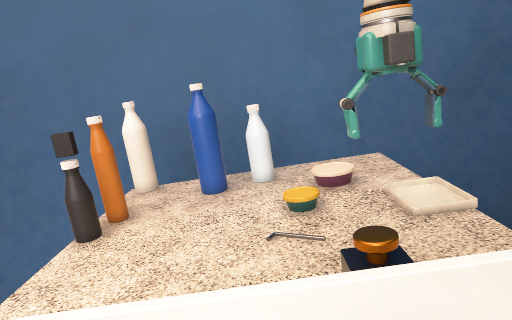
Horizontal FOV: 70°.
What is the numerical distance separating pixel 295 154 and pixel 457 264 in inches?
44.74

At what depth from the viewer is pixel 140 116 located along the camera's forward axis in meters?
1.392

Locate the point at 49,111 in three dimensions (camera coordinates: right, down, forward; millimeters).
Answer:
(-780, -183, 1388)

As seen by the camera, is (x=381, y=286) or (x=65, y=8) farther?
(x=65, y=8)

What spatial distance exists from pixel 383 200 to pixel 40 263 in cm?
142.2

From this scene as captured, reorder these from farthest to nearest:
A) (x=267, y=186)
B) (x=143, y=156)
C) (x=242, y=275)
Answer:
1. (x=143, y=156)
2. (x=267, y=186)
3. (x=242, y=275)

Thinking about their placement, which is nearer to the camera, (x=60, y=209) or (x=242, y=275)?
(x=242, y=275)

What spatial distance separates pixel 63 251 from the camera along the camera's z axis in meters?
0.769

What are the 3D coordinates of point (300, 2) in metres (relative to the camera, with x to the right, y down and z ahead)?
(0.158, -0.560, 1.306)

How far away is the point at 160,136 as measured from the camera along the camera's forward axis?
1.408 metres

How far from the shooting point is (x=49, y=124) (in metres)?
1.398

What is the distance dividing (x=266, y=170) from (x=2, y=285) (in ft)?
4.278

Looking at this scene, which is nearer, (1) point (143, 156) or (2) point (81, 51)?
(1) point (143, 156)

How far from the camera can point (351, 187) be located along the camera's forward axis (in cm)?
88.8

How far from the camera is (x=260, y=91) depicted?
137.2cm

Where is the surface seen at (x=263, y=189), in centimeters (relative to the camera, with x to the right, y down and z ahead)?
(2.0, 7.9, 98.2)

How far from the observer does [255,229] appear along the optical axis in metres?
0.728

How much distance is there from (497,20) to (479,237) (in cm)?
110.9

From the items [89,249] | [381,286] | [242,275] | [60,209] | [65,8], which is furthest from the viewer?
[60,209]

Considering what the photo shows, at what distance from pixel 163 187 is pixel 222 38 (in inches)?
22.80

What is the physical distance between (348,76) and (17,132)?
1.272m

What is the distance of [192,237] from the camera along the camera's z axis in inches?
29.00

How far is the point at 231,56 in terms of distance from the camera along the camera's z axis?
1.346 meters
